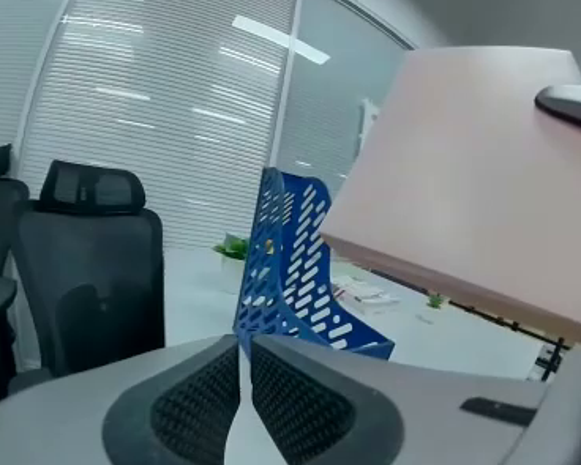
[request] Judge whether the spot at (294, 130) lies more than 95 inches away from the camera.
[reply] No.
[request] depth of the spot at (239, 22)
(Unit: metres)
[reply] 0.864
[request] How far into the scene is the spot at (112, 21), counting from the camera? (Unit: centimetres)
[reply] 59.2
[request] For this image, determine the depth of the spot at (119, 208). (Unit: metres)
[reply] 0.661
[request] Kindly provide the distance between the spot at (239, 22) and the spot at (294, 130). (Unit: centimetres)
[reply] 58.7
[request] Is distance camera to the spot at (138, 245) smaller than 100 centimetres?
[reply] Yes.
